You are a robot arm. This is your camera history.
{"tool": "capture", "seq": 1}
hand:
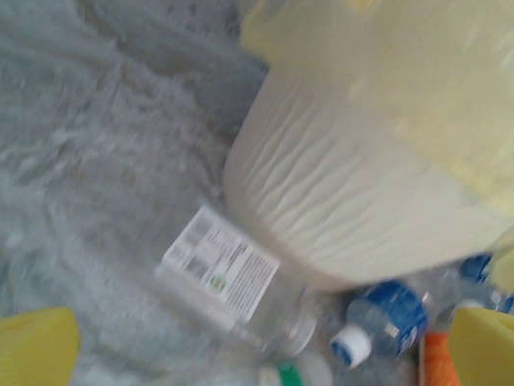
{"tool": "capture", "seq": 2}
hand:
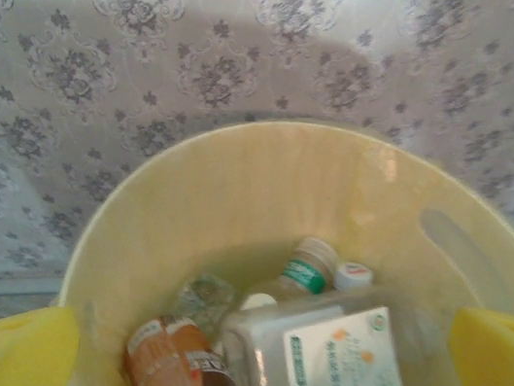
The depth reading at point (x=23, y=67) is 294 millimeters.
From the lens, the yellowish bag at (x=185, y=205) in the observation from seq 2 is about 286 millimeters away.
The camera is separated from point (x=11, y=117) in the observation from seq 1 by 350 millimeters.
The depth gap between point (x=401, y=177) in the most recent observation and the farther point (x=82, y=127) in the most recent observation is 60 millimeters.
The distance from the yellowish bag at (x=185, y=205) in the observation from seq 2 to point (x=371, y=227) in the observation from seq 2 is 155 millimeters.
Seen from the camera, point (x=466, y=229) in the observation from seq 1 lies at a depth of 211 millimeters.
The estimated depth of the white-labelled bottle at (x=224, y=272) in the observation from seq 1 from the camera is 310 millimeters.
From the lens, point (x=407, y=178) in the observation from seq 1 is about 200 millimeters away.
